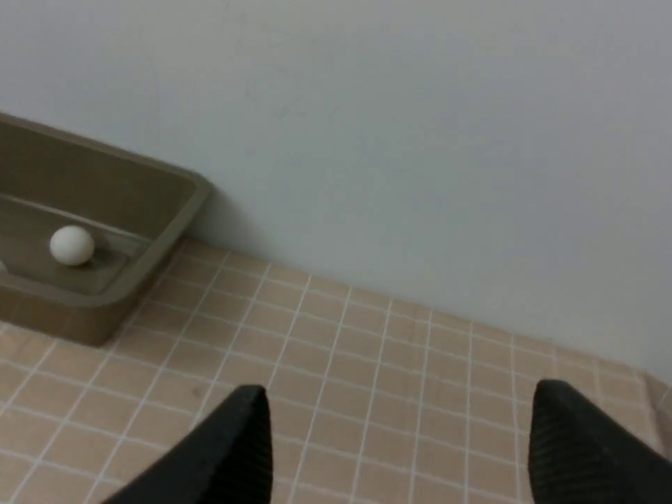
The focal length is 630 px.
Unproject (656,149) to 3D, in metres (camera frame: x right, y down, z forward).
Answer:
(0.292, -0.094, 0.564)

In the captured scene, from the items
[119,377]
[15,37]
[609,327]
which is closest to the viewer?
[119,377]

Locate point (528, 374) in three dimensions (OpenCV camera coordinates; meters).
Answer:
(0.209, 0.134, 0.677)

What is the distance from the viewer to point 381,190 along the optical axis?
2.155 ft

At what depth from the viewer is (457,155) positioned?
0.614m

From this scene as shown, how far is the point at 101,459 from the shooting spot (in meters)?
0.515

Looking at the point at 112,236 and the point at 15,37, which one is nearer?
the point at 15,37

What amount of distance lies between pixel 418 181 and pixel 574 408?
553 mm

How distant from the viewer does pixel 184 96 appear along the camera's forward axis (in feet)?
2.116

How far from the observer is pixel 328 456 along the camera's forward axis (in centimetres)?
55.2

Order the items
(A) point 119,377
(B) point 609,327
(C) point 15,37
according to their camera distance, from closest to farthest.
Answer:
1. (A) point 119,377
2. (C) point 15,37
3. (B) point 609,327

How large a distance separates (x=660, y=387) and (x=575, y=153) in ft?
1.035

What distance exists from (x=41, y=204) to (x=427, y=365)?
1.494ft

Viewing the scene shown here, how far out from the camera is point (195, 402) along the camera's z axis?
1.878ft

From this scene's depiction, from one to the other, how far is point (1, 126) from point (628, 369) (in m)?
0.729

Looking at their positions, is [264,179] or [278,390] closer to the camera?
[278,390]

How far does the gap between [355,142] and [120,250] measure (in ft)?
0.920

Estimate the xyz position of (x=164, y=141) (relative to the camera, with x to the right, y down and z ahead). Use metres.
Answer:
(-0.179, -0.115, 0.683)

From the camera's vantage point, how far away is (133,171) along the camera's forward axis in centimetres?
68.1

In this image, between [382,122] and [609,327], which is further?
[609,327]

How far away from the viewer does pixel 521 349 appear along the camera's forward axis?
2.318ft

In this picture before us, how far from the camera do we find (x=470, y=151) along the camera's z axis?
608 mm

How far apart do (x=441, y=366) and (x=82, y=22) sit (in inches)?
19.15
